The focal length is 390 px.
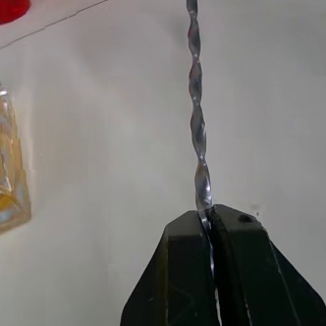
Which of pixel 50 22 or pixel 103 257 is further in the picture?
pixel 50 22

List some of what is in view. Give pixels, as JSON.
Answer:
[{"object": "shaft", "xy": [194, 117]}]

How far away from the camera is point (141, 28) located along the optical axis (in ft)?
0.801

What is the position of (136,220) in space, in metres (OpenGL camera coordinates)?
(-0.010, -0.023, -0.151)

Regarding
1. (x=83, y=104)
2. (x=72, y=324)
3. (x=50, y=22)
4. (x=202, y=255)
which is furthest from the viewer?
(x=50, y=22)

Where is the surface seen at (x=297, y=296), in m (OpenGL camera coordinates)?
(0.023, -0.022, -0.063)

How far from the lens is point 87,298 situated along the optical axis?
0.132m

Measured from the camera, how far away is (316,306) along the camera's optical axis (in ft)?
0.203

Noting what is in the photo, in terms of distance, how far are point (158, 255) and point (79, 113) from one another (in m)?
0.141

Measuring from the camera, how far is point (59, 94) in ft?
0.705

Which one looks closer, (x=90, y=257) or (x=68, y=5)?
(x=90, y=257)

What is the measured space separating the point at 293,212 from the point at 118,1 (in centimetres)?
20.2

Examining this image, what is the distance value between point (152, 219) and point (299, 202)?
56 millimetres

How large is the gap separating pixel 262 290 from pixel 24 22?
0.886 feet

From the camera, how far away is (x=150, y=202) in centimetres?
15.5

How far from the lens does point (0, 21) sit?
0.275m

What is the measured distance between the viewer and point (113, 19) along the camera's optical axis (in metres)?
0.258

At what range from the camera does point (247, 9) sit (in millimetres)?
233
